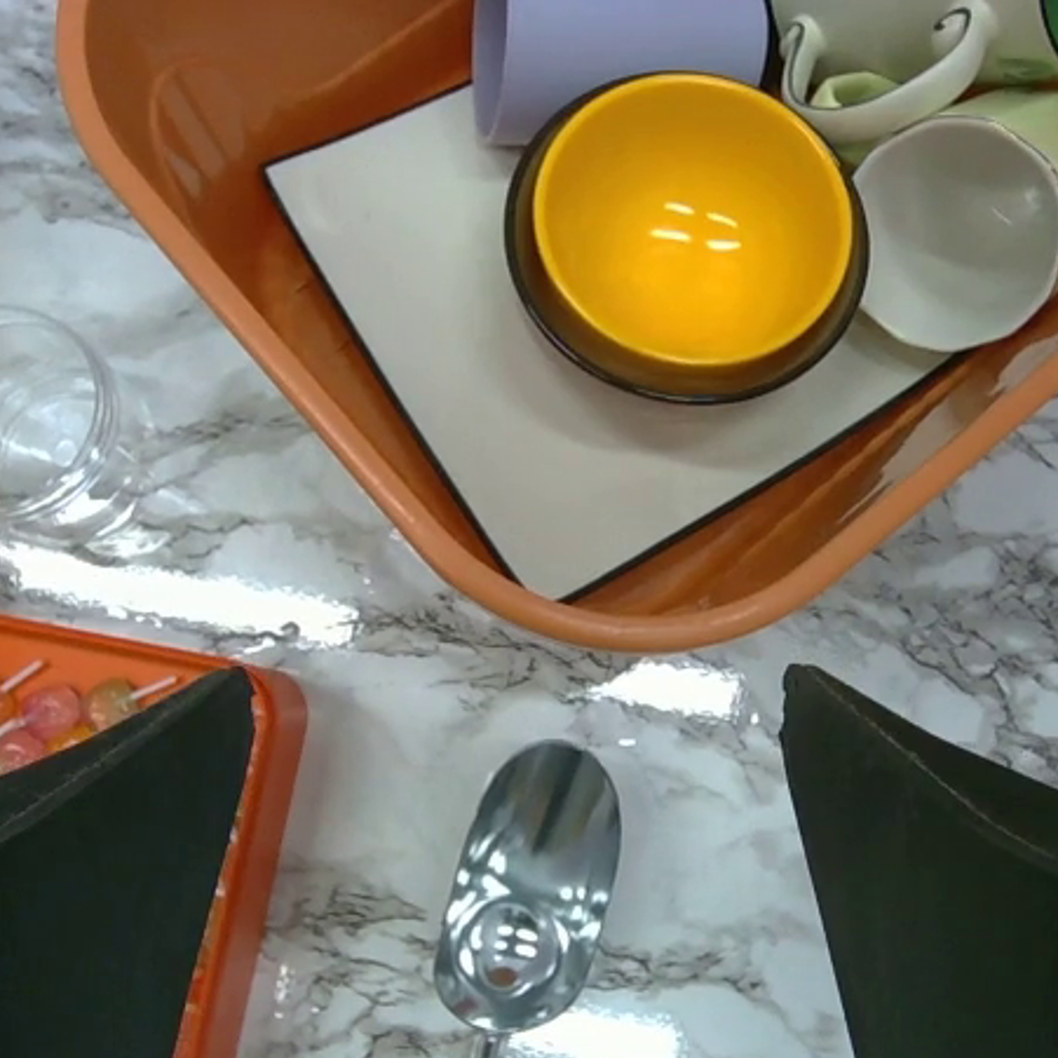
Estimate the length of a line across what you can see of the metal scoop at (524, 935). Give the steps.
True size: about 5.6 cm
Edges: (444, 914), (591, 954)
Size in pixels = sqrt((591 - 444)^2 + (954 - 914)^2) = 152 px
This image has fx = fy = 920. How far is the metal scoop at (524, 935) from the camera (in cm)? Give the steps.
Distance from the camera = focal length * true size / size in pixels = 920 * 5.6 / 152 = 33.9 cm
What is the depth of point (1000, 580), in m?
0.410
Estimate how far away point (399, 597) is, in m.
0.397
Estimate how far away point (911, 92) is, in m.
0.318
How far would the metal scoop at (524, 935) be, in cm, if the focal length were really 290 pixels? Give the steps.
Distance from the camera = focal length * true size / size in pixels = 290 * 5.6 / 152 = 10.7 cm
